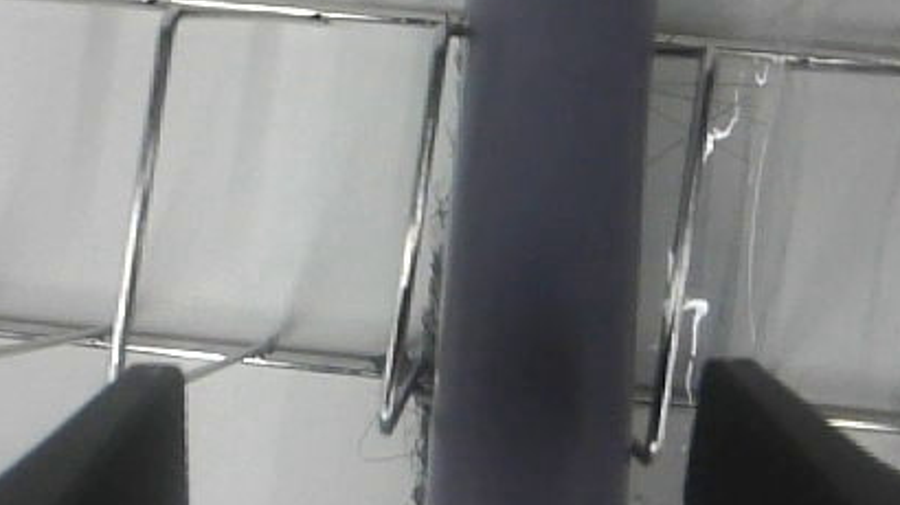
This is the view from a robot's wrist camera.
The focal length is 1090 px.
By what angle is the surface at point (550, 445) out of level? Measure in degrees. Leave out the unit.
11
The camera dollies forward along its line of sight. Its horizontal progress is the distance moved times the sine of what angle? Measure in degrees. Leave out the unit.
6
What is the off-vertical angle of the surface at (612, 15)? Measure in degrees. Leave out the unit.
58
